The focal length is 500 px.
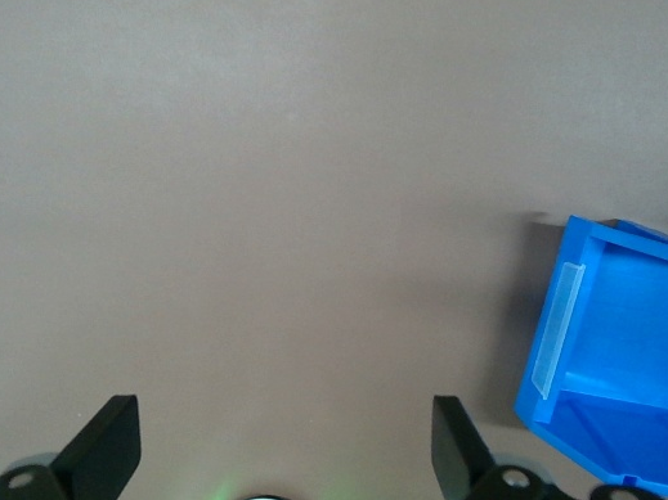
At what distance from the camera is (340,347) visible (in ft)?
2.09

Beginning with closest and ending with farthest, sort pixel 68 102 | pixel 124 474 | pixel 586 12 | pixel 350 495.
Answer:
pixel 124 474 < pixel 586 12 < pixel 68 102 < pixel 350 495

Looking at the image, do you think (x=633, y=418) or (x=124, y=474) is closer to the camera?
(x=124, y=474)

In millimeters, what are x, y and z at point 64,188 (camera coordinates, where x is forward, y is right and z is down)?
(611, -337, -78)

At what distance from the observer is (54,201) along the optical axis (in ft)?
2.02

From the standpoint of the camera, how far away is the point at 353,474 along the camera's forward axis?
0.68 meters

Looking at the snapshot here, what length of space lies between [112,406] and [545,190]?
1.766ft

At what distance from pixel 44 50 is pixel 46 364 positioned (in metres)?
0.41

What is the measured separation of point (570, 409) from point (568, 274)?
0.18 metres

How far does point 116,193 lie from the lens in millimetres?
608

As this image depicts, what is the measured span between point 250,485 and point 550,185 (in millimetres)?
556

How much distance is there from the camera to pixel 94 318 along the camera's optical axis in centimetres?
65.1

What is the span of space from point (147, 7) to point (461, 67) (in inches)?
14.16

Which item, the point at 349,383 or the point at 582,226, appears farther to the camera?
the point at 349,383

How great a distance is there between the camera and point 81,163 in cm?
60.2

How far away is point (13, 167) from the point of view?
1.997 ft

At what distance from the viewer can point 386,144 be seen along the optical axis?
1.873 ft

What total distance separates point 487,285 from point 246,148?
1.083 feet

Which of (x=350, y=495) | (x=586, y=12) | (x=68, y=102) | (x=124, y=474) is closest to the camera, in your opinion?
(x=124, y=474)

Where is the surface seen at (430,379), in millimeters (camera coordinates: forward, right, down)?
(638, 122, 164)

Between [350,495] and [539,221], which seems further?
[350,495]

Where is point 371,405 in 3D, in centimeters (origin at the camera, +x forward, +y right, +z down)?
(65.3, 4.8, 20.2)

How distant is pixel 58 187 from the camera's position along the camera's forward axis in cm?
61.1
